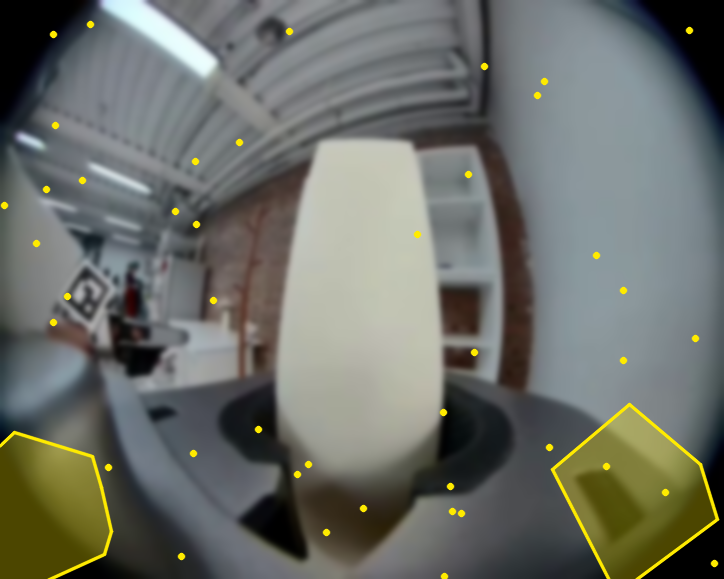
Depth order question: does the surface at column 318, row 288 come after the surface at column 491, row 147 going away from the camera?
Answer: no
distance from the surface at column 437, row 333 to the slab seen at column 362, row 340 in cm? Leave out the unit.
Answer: 3.2
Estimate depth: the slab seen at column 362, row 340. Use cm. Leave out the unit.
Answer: 6.8
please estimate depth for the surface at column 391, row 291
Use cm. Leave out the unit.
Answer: 7.3
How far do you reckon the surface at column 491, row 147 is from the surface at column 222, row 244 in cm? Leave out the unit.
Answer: 308.9
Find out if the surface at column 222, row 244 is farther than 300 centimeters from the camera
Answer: no
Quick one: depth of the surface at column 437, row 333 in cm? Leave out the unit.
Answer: 6.9
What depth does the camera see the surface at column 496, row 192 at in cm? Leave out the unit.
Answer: 81.4
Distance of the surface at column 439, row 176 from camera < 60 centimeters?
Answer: no
